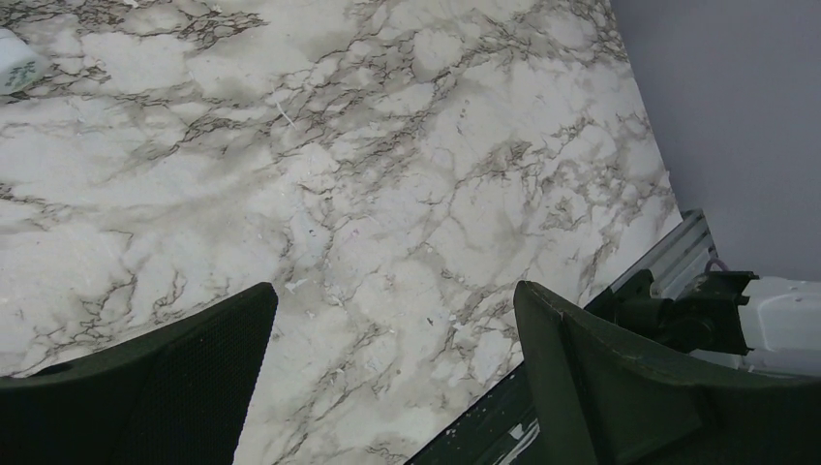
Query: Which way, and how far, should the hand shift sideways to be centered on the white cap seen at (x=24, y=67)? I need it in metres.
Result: 0.196 m left.
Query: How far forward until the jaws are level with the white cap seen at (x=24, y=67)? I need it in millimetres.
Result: 129 mm.
